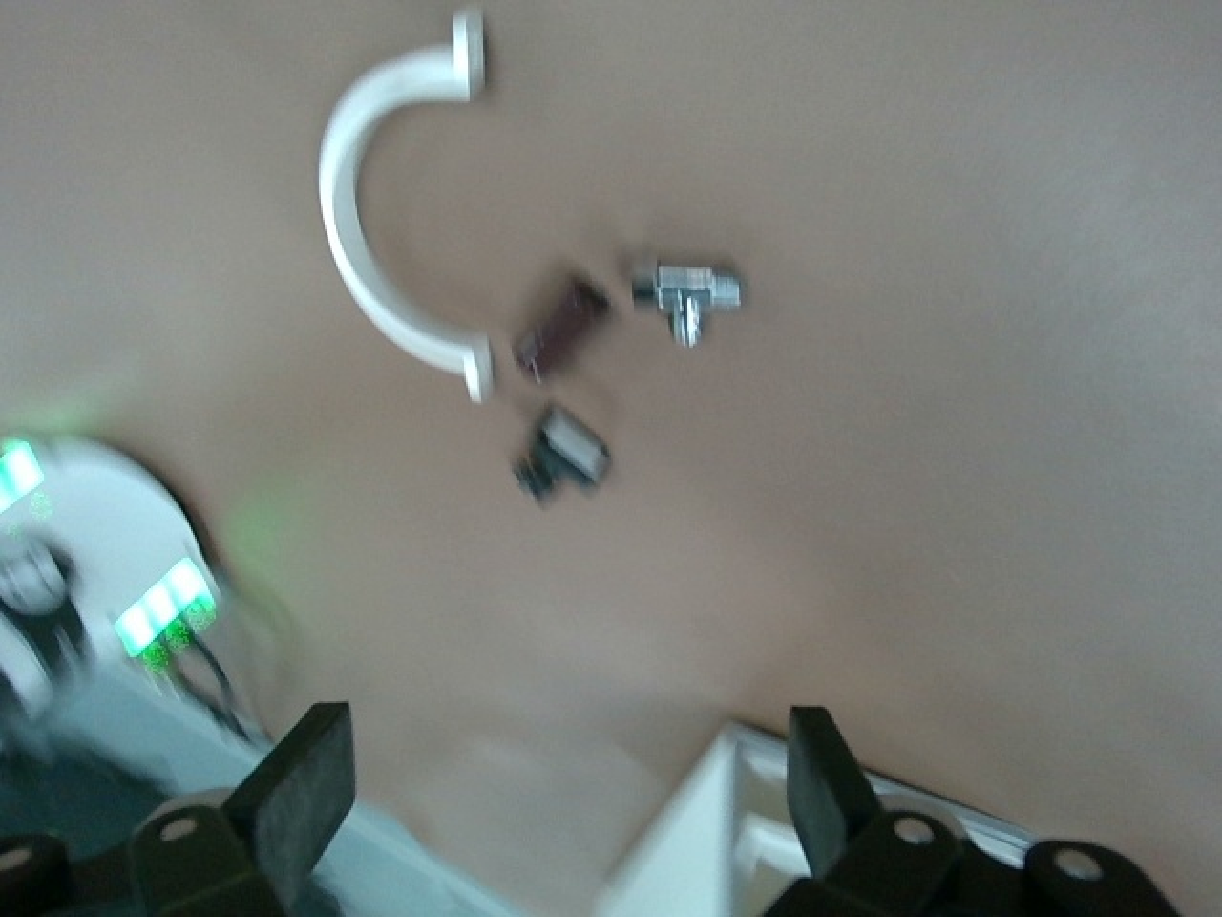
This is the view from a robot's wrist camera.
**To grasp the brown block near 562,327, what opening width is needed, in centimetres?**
2.9cm, roughly.

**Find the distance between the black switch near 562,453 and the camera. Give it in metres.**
Around 0.463m.

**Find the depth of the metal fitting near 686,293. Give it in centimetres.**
It's 40.0cm away.

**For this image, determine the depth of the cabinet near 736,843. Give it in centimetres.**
Roughly 52.0cm from the viewpoint.

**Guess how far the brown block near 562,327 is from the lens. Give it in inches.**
The brown block near 562,327 sits about 16.4in away.

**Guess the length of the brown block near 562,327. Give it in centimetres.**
It's about 6.7cm long.

